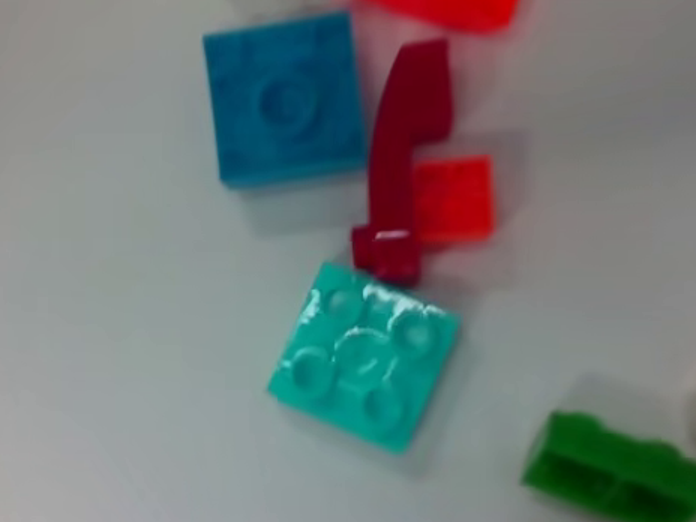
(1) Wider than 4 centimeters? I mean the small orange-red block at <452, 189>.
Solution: no
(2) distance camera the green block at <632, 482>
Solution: 17.6 centimeters
